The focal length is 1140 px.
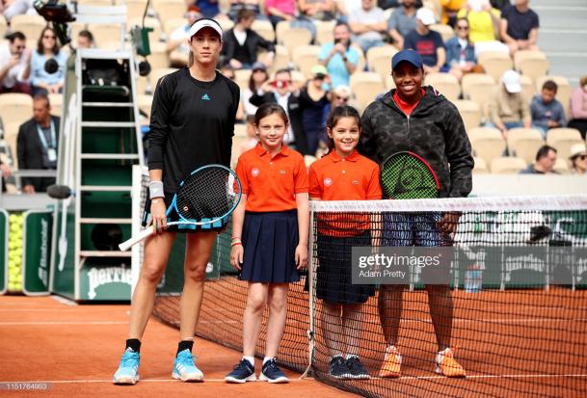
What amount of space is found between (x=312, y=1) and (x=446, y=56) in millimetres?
2580

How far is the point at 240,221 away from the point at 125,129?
577 cm

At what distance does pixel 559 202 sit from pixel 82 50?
7818 millimetres

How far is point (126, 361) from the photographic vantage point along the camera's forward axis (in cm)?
700

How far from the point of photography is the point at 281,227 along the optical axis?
721 cm

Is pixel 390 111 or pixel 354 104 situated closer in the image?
pixel 390 111

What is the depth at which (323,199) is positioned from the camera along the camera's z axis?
7680 millimetres

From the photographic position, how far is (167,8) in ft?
61.8

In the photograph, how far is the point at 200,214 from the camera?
695 cm

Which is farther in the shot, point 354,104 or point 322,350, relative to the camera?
point 354,104

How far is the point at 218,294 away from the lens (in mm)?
11734

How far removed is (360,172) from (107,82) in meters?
5.98

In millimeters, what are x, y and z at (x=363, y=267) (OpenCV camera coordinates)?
(451, 439, 7285)

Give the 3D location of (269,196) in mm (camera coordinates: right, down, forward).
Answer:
(-153, -18, 7215)

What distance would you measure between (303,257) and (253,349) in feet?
2.21

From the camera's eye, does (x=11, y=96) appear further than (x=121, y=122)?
Yes

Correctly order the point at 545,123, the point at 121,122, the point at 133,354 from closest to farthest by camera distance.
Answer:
the point at 133,354, the point at 121,122, the point at 545,123

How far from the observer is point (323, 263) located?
768 centimetres

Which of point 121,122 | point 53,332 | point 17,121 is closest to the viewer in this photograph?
point 53,332

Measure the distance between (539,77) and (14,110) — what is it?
9.58 metres

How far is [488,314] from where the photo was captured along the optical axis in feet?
35.5

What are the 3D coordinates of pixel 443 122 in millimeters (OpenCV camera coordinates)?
(986, -499, 7446)

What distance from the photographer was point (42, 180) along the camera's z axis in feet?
47.5
